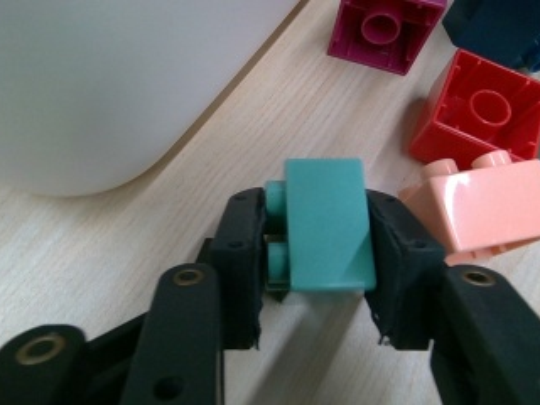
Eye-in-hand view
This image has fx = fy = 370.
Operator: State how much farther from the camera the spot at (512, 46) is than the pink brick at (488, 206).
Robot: Approximately 4.7 cm.
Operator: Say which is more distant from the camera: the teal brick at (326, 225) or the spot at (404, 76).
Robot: The spot at (404, 76).
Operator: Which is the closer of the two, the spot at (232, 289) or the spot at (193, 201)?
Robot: The spot at (232, 289).
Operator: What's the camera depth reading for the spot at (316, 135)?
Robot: Approximately 12.8 cm.
